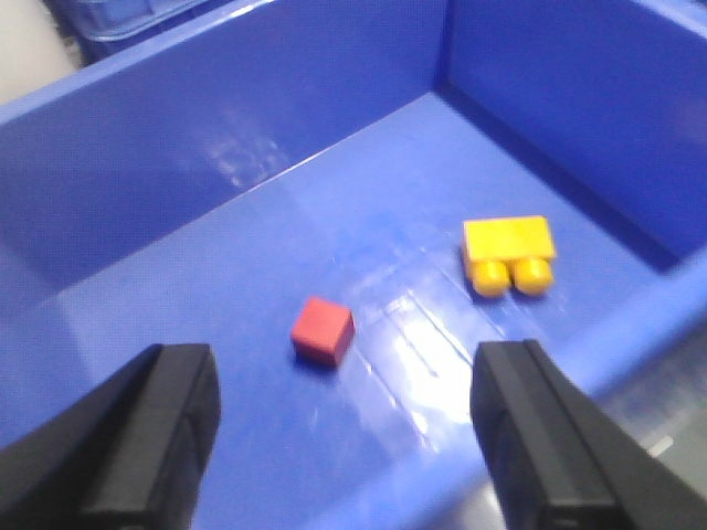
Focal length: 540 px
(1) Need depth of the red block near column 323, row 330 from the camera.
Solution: approx. 38.2 cm
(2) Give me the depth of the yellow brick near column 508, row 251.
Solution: approx. 40.1 cm
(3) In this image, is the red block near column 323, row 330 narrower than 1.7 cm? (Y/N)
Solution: N
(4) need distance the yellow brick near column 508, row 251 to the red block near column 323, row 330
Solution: approx. 14.8 cm
